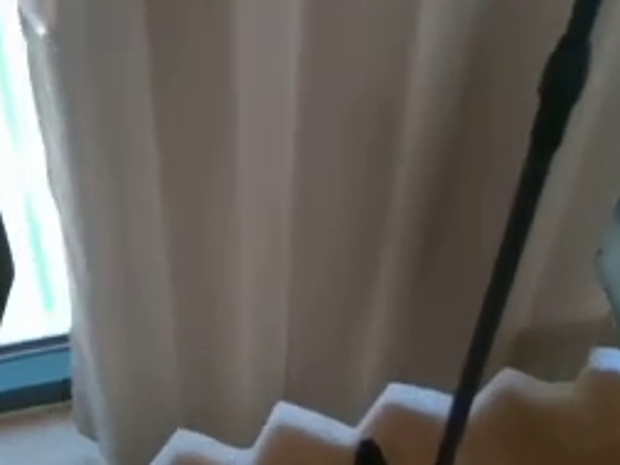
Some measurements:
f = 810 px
**Question:** If I drew a straight line from point (330,247) to point (281,284), how long would it be? Report lengths in cm.
**Answer:** about 9.8 cm

**Question:** How far is point (198,308) located from point (215,266)? Report lengths in cm.
**Answer:** about 9.6 cm

**Question:** please estimate depth for point (202,446)
Report lengths in cm.
**Answer:** about 132.8 cm

**Question:** How far is point (330,247) from me, looking through this camera? Report lengths in cm.
**Answer:** about 111.3 cm

**Question:** From the viewpoint of this shot, is point (215,266) under 200 cm away?
**Answer:** yes

